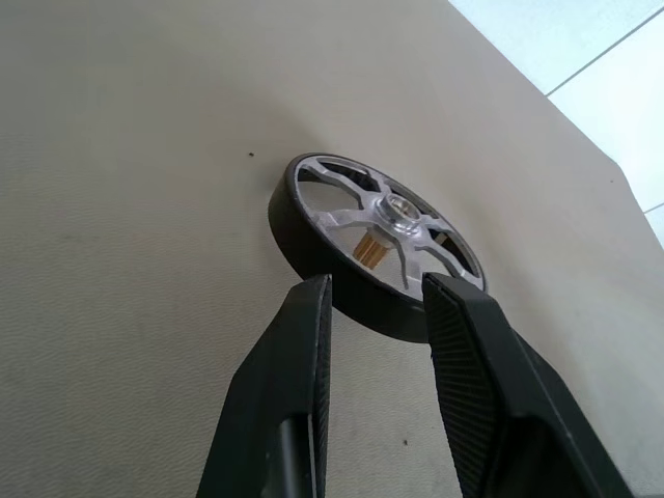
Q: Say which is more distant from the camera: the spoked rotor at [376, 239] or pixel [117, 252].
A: spoked rotor at [376, 239]
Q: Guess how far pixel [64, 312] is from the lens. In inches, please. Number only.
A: 4.6
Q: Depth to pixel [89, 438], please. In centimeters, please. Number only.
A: 10.4
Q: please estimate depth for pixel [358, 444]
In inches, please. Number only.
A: 5.8
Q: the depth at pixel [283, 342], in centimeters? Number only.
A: 6.8
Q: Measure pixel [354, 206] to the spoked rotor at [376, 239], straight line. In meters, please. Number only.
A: 0.042
